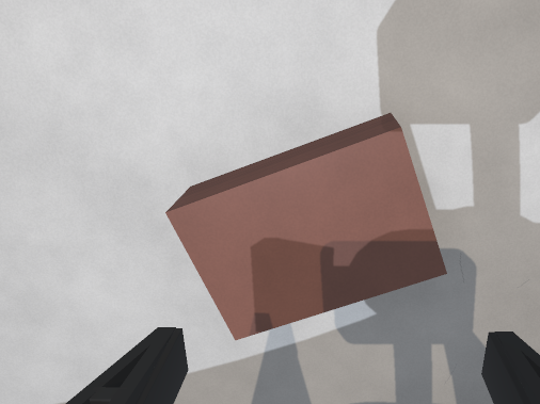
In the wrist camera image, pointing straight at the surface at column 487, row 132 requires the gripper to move up.
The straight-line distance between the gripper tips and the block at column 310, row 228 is 2.6 in.
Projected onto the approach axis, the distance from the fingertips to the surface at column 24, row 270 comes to 3.6 in.
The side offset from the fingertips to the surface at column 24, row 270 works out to 5.3 in to the left.
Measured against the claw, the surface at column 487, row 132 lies right.
